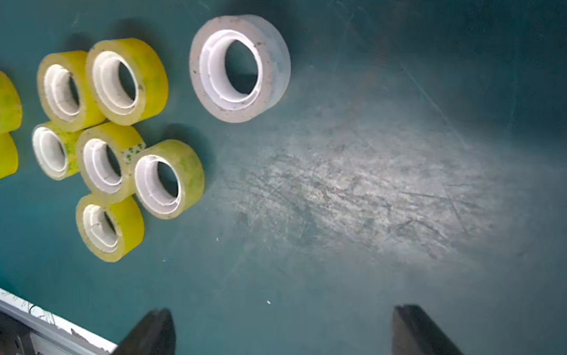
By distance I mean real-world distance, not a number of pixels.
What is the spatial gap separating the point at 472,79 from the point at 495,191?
4.4 centimetres

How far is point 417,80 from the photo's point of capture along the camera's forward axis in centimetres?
14.7

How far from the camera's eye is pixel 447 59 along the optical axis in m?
0.140

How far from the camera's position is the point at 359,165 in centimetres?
17.1

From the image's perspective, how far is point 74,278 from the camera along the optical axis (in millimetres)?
316

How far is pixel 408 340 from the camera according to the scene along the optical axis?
92 millimetres

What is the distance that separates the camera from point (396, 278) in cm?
18.2

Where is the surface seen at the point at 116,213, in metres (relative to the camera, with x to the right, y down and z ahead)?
(-0.113, 0.022, 0.237)

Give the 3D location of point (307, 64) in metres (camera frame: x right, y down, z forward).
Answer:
(0.011, -0.050, 0.165)

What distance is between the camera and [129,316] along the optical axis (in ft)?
0.974

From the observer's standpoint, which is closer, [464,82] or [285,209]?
[464,82]

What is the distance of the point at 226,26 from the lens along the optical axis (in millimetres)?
153

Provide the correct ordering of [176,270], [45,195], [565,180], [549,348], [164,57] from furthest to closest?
[45,195]
[176,270]
[164,57]
[549,348]
[565,180]

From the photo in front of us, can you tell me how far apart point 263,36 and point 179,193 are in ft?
0.320

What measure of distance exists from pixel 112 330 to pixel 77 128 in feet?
0.578

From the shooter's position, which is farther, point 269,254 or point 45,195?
point 45,195

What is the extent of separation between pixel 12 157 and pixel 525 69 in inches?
14.26

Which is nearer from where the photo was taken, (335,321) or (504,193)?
(504,193)

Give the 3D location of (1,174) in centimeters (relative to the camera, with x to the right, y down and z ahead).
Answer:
(-24.3, -0.3, 29.7)

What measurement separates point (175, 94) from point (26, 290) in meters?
0.298

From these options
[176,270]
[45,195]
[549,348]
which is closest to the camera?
[549,348]

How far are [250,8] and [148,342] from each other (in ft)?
0.460

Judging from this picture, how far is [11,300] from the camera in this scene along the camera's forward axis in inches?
15.49
